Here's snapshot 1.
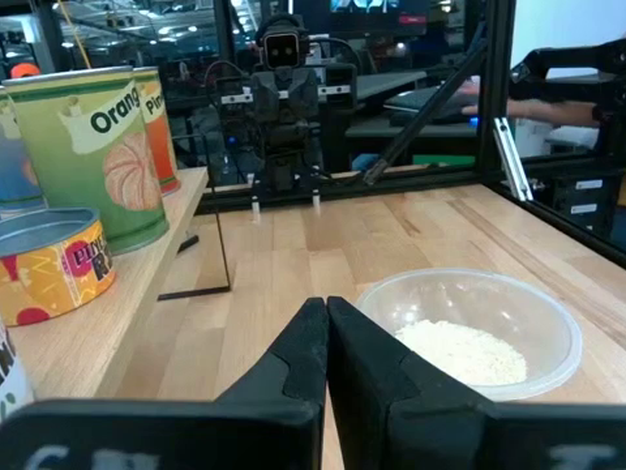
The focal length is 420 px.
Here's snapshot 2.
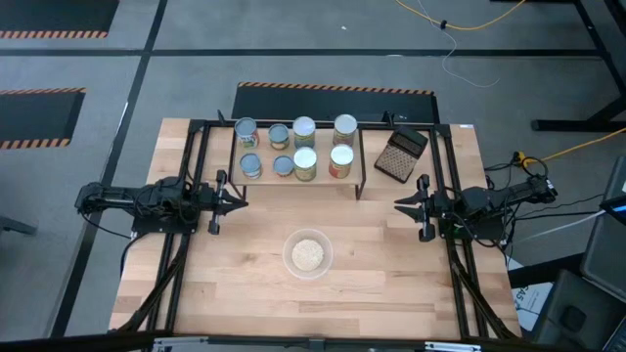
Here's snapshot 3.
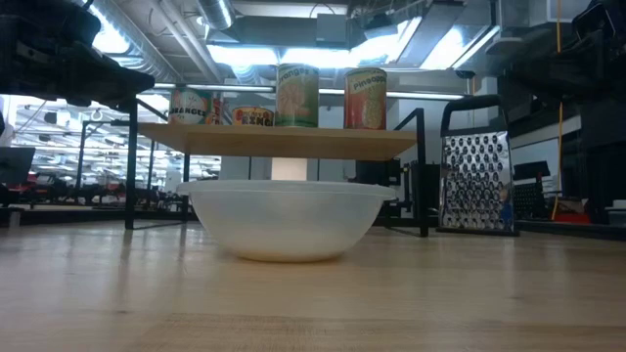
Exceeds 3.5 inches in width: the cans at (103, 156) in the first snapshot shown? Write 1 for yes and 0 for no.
0
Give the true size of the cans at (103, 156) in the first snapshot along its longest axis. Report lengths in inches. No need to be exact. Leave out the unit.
4
